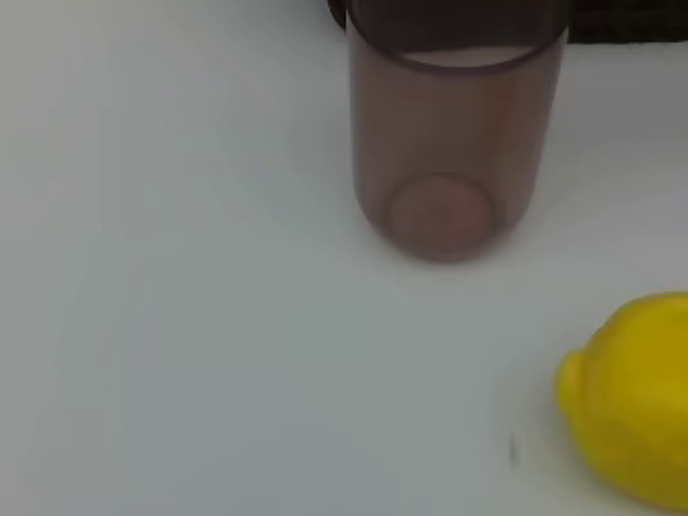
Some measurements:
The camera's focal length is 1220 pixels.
- Could you work out the distance between the surface at (421,488) and the surface at (624,140)?
- 0.175 m
- What is the depth value of the surface at (421,488)?
- 0.377 m
- What depth does the camera see the surface at (308,278) at?
- 0.429 m
- How far is the surface at (549,270) from me, looking through this camera?
- 0.436 m
- Is the surface at (624,140) set back farther from the camera than the surface at (452,365)? Yes or no?
- yes
